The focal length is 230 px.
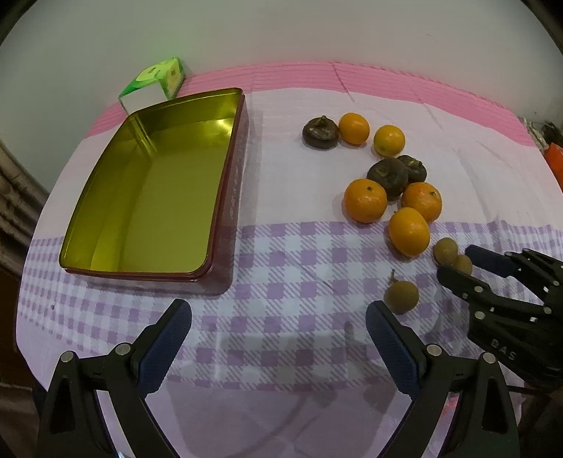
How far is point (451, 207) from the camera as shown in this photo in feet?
0.648

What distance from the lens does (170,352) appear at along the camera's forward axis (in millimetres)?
78

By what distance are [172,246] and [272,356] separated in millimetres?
130

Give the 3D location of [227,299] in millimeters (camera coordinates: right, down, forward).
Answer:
(-42, 55, 167)

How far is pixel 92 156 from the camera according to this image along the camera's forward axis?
0.936ft

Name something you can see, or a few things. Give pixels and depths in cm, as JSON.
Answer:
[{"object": "open gold-lined toffee tin", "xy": [148, 195], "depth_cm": 22.3}]

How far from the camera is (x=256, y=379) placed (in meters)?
0.136

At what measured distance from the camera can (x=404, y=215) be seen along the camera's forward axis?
0.531 ft

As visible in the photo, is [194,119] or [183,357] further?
[194,119]

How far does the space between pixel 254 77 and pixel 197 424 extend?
486mm

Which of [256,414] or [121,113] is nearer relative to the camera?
[256,414]

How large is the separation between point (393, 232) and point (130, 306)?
9.41 inches

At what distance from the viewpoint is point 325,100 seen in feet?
0.957

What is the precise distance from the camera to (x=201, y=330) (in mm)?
155

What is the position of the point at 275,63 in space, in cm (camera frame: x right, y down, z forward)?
(-1.1, -33.7, 37.1)

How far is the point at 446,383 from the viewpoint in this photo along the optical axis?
0.044 metres

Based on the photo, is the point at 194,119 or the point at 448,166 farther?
the point at 194,119

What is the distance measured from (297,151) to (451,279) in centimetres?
19.8
